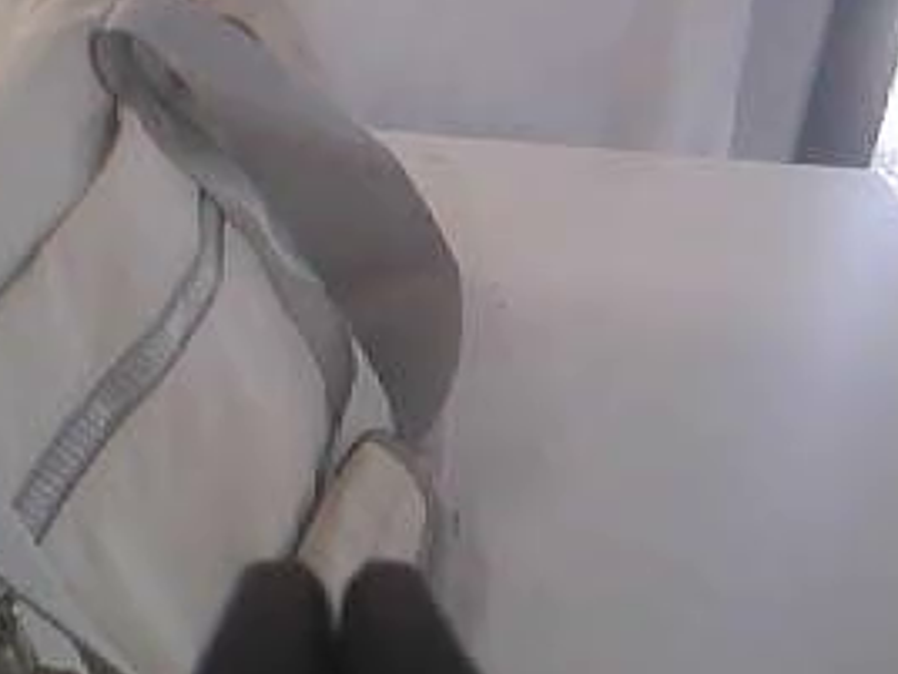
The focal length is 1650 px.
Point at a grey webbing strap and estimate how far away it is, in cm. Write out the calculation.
Location: (242, 119)
Endpoints: (266, 223), (371, 134)
Size in pixels = √((371 − 266)² + (223 − 134)²) = 138 px
Physical size ≈ 3.8 cm
Depth = focal length × physical size ÷ size in pixels = 1650 × 3.8 ÷ 138 = 45.4 cm
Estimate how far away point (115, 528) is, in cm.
32.5
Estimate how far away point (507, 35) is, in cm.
79.0
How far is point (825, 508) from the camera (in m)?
0.515
